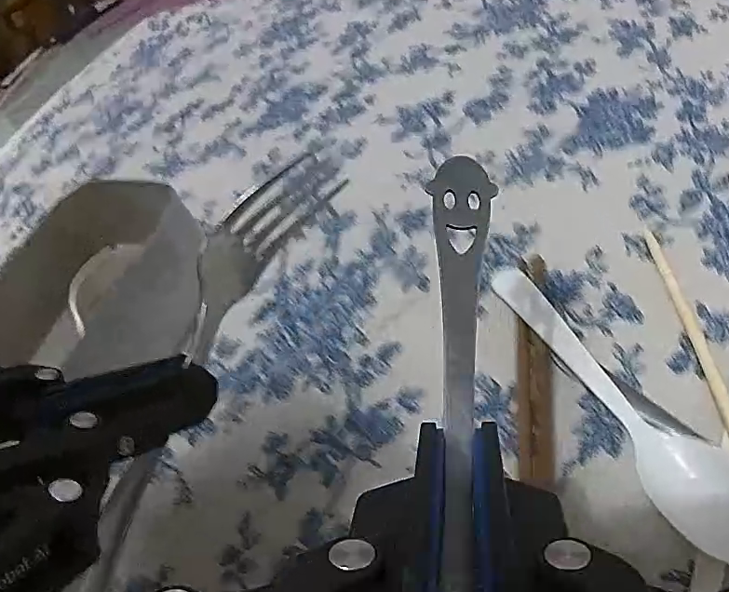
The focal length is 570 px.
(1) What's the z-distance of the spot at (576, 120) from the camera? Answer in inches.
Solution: 11.6 inches
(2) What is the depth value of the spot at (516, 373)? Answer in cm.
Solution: 21.0 centimetres
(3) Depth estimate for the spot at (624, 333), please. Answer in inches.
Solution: 8.0 inches
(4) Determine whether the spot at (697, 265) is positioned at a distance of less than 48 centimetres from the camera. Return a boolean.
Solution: True
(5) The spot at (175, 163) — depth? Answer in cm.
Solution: 40.7 centimetres
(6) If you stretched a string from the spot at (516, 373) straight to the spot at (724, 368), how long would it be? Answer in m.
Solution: 0.080 metres
